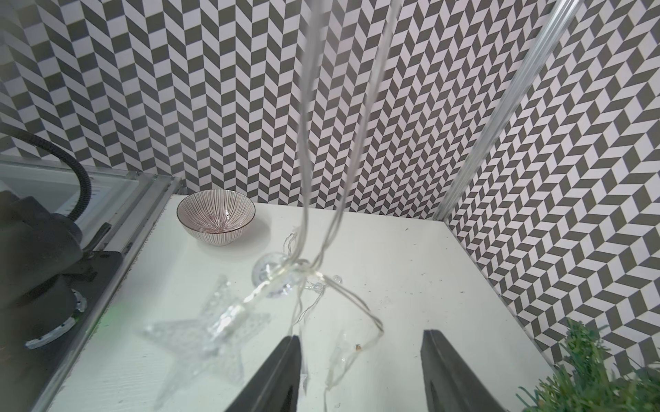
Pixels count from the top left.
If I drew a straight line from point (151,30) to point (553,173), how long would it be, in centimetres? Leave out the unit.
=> 82.1
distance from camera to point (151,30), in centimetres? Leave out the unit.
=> 39.8
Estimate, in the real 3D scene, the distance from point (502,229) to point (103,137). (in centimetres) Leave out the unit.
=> 94.4
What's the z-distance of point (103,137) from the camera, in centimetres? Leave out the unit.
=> 48.2
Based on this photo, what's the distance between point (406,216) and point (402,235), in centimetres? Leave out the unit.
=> 13.1
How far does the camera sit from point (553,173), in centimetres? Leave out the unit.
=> 49.8
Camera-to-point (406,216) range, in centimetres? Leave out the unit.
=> 77.2
